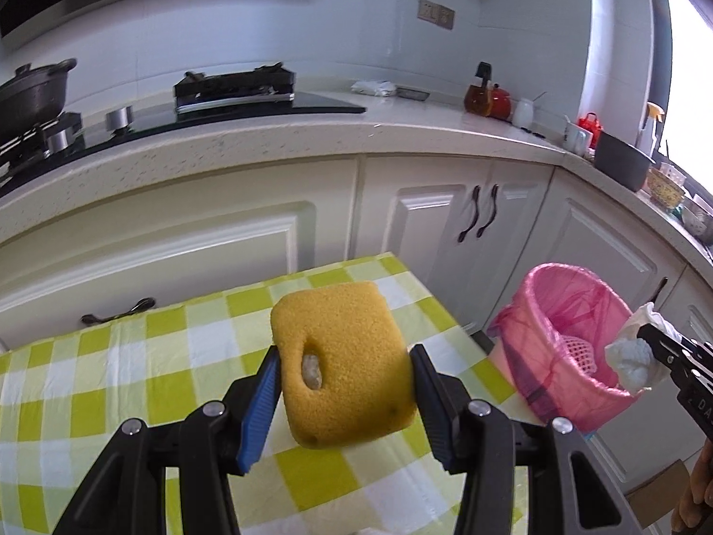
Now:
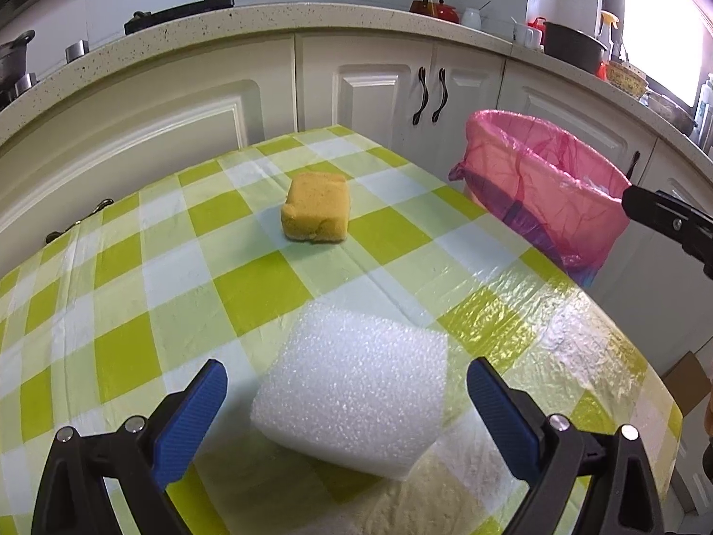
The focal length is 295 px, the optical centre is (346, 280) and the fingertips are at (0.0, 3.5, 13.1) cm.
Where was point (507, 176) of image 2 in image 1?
[540, 365]
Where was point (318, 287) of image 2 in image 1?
[363, 476]
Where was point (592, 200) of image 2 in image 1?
[605, 398]
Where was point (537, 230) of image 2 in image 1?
[552, 412]
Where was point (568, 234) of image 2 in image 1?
[578, 417]
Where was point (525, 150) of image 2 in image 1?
[562, 353]
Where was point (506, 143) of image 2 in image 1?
[548, 338]
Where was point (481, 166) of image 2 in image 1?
[519, 342]
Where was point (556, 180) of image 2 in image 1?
[580, 384]
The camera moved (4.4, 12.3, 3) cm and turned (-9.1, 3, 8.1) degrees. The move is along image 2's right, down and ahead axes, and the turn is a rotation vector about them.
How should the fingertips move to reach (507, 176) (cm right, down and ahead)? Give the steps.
Same point in image 1: (540, 365)
Lens distortion: too large to triangulate
Depth ≈ 24.6 cm
Right of the camera ≈ 15.9 cm
Down from the camera ≈ -10.3 cm
Offset = (right, down, depth) − fingertips = (15.9, -10.3, 24.6) − (0.0, 3.5, 13.1) = (15.9, -13.8, 11.5) cm
Between the fingers? no
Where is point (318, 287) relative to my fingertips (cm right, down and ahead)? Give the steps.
Same point in image 1: (363, 476)
Lens distortion: too large to triangulate
Depth ≈ 20.1 cm
Right of the camera = (x − centre x) × depth / focal length = (318 − 346) × 20.1 / 295 = -1.9 cm
Down from the camera = (y − centre y) × depth / focal length = (287 − 280) × 20.1 / 295 = 0.5 cm
Offset = (right, down, depth) − fingertips = (-1.9, 0.5, 20.1) − (0.0, 3.5, 13.1) = (-1.9, -3.0, 7.0) cm
Between the fingers? no
